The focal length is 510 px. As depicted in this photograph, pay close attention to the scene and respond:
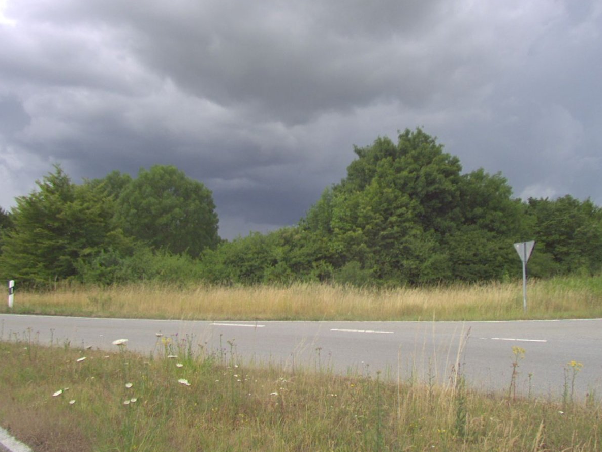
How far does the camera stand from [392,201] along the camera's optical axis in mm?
28651

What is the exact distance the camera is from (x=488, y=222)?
30010 millimetres

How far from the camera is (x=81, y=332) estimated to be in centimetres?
1098

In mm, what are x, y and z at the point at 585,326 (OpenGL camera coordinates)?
(6995, -2390, -12472)

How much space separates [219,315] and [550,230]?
26957mm

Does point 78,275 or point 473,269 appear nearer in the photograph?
point 78,275

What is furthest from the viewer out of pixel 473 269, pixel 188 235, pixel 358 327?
pixel 188 235

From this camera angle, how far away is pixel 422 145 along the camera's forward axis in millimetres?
31474

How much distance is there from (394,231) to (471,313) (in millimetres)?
12229

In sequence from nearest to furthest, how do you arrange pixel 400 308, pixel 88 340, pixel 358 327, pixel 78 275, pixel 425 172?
pixel 88 340 < pixel 358 327 < pixel 400 308 < pixel 78 275 < pixel 425 172

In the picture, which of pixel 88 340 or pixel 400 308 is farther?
pixel 400 308

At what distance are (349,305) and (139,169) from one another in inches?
818

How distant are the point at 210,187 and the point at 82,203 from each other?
872 cm

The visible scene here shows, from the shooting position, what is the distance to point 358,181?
32599mm

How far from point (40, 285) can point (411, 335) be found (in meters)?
20.9

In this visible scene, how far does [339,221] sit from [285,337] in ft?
62.7

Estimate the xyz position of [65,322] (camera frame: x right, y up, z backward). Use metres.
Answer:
(-6.43, -2.55, -13.62)

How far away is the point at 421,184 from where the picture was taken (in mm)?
29168

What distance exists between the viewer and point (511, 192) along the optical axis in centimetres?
3057

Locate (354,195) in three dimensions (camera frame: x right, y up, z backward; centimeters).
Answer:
(304, 165, -2896)

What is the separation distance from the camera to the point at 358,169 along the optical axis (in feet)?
105

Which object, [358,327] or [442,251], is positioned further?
[442,251]

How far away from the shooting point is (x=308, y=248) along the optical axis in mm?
27909
